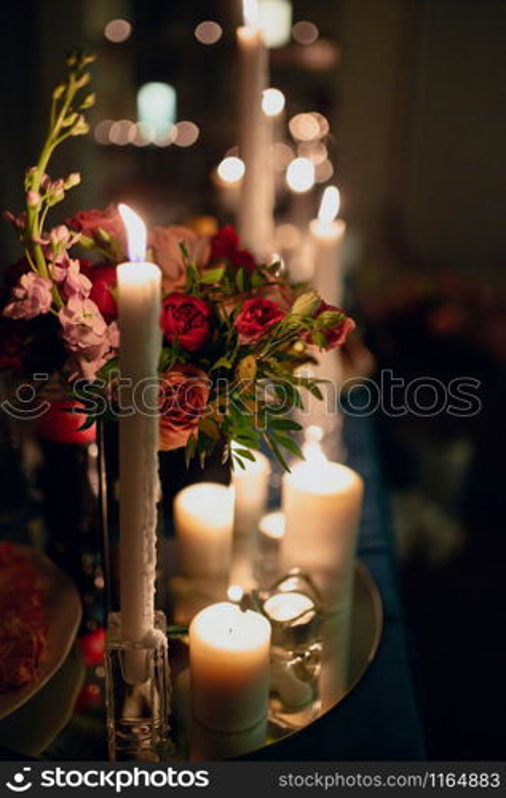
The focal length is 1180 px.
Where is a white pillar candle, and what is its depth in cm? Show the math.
Location: (138, 430)
Edge pixels: (138, 219), (138, 640)
Apparent size = 640 - 219 = 421 px
True size ≈ 23.5 cm
Depth = focal length * true size / apparent size = 1180 * 23.5 / 421 = 65.9 cm
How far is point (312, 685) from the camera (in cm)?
77.2
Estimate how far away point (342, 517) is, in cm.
84.2
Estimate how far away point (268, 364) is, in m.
0.749
